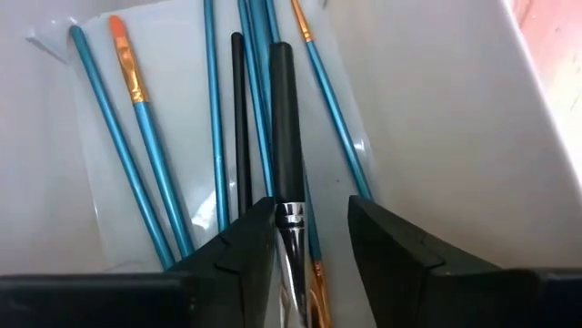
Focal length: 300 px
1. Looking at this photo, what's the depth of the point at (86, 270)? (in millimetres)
The point at (86, 270) sits about 113 mm away.
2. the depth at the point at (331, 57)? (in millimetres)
Maybe 142 mm.
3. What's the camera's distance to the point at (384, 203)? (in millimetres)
Estimated at 132 mm.
